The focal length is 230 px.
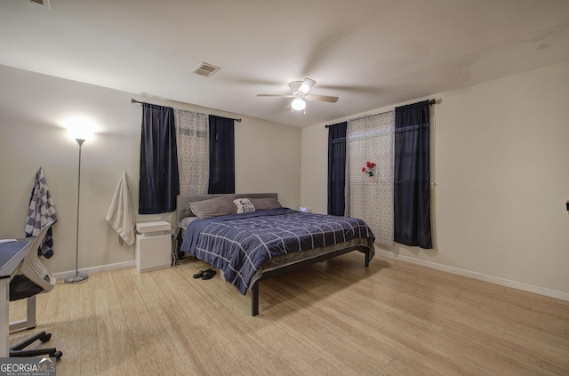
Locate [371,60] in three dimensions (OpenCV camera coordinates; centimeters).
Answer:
(99, -146, 260)

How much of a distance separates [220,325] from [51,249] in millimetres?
2663

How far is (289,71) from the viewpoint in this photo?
2.85 metres

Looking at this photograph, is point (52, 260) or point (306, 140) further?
point (306, 140)

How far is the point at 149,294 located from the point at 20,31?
2.90 meters

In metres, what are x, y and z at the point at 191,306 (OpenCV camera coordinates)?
(-0.98, 1.24, 2.41)

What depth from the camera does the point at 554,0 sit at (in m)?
1.78

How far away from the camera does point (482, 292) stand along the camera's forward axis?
280 cm

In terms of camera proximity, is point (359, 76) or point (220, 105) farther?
point (220, 105)

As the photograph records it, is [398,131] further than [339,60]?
Yes

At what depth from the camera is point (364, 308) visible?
2385 mm

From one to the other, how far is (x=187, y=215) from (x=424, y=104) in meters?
4.34

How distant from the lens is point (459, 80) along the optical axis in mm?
3107

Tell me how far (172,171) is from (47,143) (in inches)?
60.4

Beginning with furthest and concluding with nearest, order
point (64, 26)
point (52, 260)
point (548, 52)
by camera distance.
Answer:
point (52, 260) → point (548, 52) → point (64, 26)

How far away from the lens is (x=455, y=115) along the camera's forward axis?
3420 millimetres

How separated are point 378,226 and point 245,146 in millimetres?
3095

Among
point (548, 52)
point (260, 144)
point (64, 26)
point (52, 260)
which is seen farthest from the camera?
point (260, 144)

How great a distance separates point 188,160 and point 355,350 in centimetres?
371

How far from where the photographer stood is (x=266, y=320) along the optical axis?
2.16 meters

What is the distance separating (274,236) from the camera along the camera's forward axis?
248 centimetres

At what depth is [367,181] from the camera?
447 cm

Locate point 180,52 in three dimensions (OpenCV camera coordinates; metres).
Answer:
(-1.13, -1.47, 2.49)
